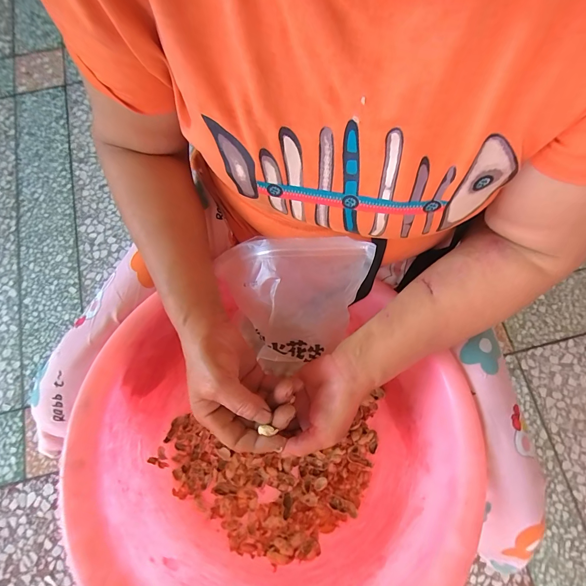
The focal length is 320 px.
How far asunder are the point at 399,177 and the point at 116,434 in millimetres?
339

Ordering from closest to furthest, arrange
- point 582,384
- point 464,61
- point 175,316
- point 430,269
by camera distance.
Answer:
point 464,61 < point 175,316 < point 430,269 < point 582,384

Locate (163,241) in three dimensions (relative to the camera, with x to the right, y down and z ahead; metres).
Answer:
(-0.129, -0.051, 0.320)

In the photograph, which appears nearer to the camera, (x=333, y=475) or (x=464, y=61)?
(x=464, y=61)

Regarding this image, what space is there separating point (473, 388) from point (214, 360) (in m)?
0.255

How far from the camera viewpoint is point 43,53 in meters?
1.046

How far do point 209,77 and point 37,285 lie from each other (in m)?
0.861

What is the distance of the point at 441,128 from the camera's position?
19.6cm

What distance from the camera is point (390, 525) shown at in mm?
326

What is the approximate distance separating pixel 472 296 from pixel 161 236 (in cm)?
30.5

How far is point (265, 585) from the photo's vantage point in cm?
30.5

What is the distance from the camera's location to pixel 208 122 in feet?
0.778

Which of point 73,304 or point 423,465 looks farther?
point 73,304

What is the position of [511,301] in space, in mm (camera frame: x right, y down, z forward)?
(201, 7, 297)

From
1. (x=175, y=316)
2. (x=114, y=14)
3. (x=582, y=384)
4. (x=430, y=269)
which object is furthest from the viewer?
(x=582, y=384)

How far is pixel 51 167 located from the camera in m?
0.917

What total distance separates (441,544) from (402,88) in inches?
12.95

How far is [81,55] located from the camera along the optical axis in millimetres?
241

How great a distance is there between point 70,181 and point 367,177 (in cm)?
97.8

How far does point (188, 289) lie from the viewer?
308 mm

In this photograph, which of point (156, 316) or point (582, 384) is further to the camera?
point (582, 384)

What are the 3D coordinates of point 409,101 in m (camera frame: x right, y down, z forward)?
(0.067, -0.110, 0.185)

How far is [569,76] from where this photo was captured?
0.162 meters
